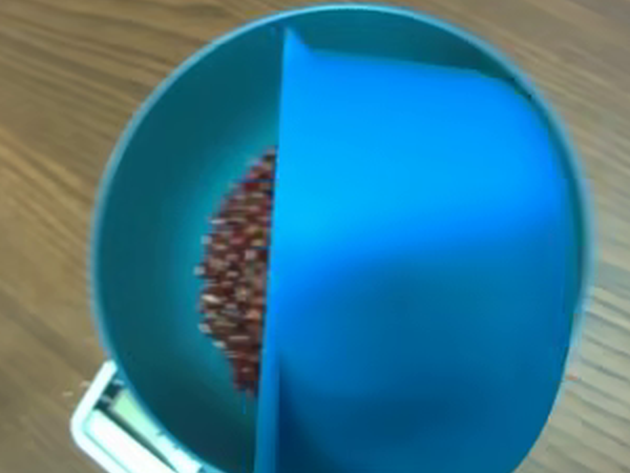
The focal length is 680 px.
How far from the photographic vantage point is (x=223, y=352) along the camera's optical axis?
0.278 m

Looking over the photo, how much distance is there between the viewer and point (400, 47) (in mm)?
252

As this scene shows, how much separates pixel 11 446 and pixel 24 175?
14.5 centimetres

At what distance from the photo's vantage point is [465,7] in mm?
345

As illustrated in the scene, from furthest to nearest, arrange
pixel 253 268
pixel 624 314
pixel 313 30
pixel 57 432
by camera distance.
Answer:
pixel 57 432 → pixel 624 314 → pixel 253 268 → pixel 313 30

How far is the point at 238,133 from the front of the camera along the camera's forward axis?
0.940ft

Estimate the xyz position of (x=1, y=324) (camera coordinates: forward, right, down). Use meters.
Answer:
(0.350, -0.167, 0.047)

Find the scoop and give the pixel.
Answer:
(427,268)

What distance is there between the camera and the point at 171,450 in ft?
1.001

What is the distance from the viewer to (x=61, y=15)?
38.3 cm

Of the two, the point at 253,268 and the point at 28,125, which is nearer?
the point at 253,268

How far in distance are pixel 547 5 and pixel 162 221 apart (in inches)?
8.27

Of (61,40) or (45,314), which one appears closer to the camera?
(45,314)

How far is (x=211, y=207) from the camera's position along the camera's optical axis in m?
0.293

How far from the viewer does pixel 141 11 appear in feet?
1.230

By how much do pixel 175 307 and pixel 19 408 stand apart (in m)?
0.129

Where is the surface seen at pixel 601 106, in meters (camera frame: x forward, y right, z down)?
(0.324, 0.130, -0.059)

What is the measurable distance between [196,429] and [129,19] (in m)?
0.241
